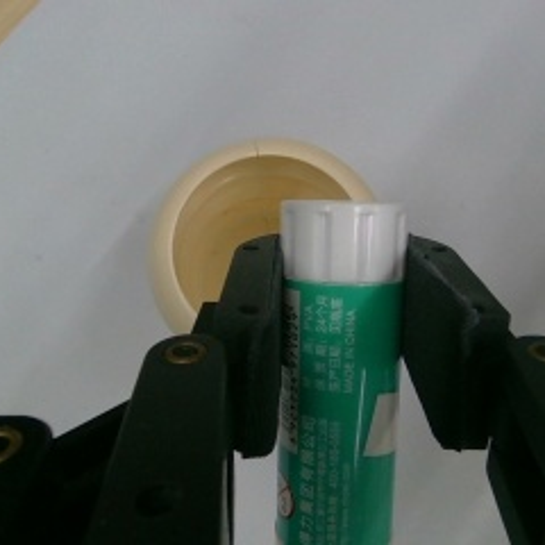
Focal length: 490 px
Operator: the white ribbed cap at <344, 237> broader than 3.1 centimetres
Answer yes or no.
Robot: no
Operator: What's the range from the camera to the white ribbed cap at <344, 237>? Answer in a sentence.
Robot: The camera is 9.1 centimetres from the white ribbed cap at <344, 237>.
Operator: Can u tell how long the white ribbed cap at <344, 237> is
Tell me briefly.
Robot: around 2.4 centimetres
